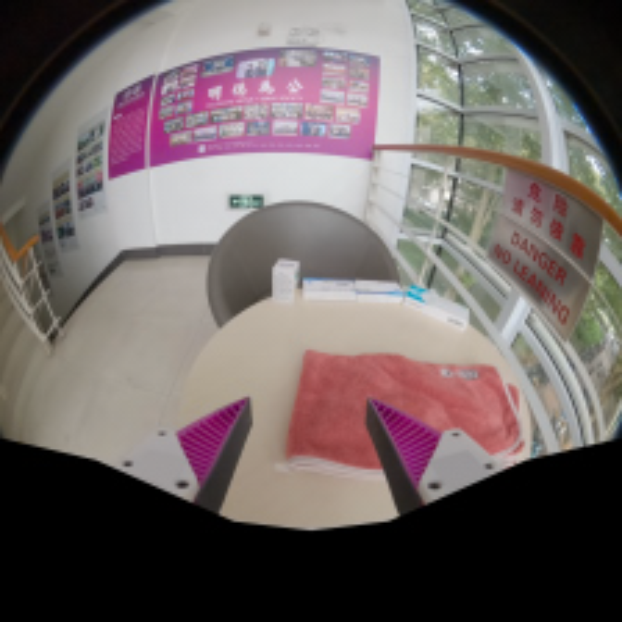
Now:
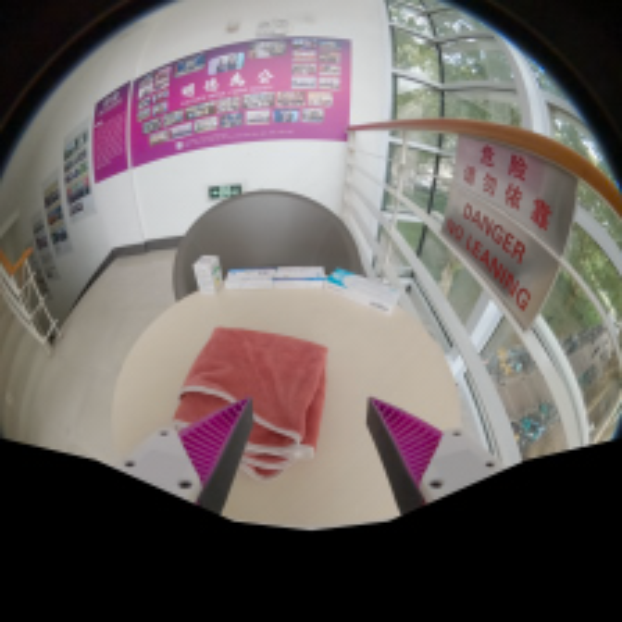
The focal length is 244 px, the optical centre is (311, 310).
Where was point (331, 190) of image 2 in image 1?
[354, 207]
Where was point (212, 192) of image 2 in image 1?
[232, 201]
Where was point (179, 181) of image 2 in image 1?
[198, 187]
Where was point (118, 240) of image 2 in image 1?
[128, 241]
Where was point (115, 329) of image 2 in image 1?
[124, 334]
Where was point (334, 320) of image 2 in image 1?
[422, 334]
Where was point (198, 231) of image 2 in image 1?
[235, 238]
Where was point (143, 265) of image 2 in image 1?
[154, 270]
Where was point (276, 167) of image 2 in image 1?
[300, 181]
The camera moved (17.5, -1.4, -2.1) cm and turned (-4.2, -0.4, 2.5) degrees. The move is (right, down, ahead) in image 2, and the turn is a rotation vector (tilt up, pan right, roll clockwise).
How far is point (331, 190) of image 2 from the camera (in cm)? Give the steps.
Match in image 1: (354, 207)
Lens distortion: too large to triangulate
Estimated depth ≈ 207.1 cm
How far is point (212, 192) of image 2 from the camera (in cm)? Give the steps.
Match in image 1: (232, 201)
Lens distortion: too large to triangulate
Estimated depth ≈ 202.7 cm
